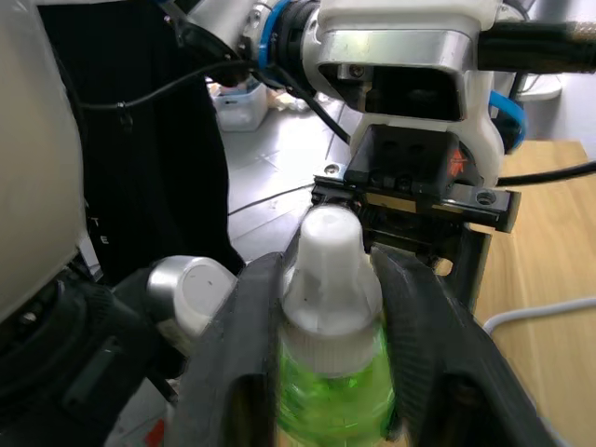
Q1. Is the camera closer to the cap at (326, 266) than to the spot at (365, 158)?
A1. yes

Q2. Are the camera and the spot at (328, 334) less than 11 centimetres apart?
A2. yes

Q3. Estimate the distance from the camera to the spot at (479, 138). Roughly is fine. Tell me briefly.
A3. 13 centimetres or so.

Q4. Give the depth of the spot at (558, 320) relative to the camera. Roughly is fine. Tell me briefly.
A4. The depth is 28 centimetres.

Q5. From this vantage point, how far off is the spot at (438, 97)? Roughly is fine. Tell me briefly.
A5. The camera is 11 centimetres from the spot at (438, 97).

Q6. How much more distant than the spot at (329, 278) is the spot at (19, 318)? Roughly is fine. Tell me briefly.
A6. 12 centimetres, approximately.

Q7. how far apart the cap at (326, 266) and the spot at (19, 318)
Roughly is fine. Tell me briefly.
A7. Looks like 21 centimetres.

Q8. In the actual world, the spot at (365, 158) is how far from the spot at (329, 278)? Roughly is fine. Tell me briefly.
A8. Best guess: 7 centimetres.

